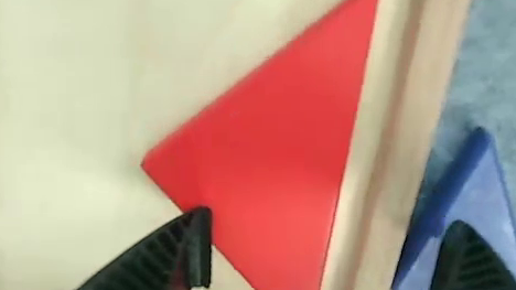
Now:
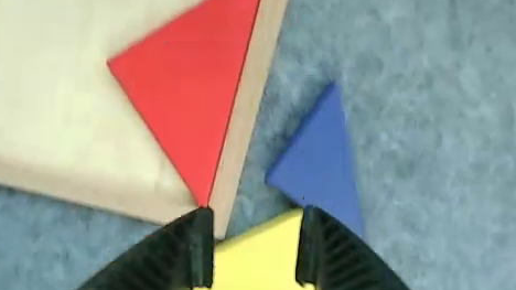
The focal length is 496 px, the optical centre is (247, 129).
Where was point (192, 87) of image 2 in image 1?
[308, 189]
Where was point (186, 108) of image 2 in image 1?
[301, 219]
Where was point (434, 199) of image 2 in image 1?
out of view
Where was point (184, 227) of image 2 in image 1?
on the gripper
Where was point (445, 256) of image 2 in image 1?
out of view
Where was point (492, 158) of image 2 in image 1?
out of view
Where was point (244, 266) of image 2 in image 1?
out of view
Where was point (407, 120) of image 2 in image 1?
out of view
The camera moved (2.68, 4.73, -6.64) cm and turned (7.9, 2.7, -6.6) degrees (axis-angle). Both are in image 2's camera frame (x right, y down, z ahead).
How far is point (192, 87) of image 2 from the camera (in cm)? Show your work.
In image 1: (308, 189)
Lens distortion: small
Without the rotation = (308, 189) rotated by (-7.9, -2.7, 6.6) degrees = (274, 265)
Shift in y = 265 - 87 = 178 px
Pixels from centre = 265 - 129 = 136 px
Depth = (focal length * move down - pixels from centre * move ahead) / shift = (496 * 4.73 - 136 * (-6.64)) / 178 = (2346.08 - (-903.04)) / 178 = 3249.12 / 178 = 18.3 cm
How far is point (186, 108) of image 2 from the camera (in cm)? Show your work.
In image 1: (301, 219)
Lens distortion: small
Without the rotation = (301, 219) rotated by (-7.9, -2.7, 6.6) degrees = (264, 296)
Shift in y = 296 - 108 = 188 px
Pixels from centre = 296 - 129 = 167 px
Depth = (focal length * move down - pixels from centre * move ahead) / shift = (496 * 4.73 - 167 * (-6.64)) / 188 = (2346.08 - (-1108.88)) / 188 = 3454.96 / 188 = 18.4 cm
